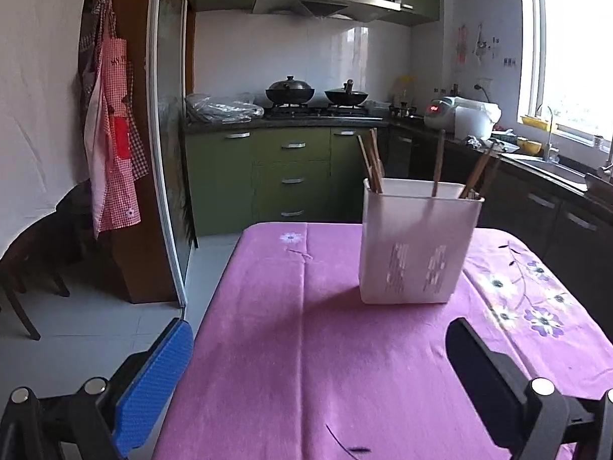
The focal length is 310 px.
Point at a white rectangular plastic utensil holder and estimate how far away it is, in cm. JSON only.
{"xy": [417, 244], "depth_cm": 35.8}
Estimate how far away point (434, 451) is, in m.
0.214
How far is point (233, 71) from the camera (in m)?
1.936
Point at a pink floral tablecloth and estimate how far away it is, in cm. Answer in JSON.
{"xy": [322, 384], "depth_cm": 28.9}
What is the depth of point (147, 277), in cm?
132.5
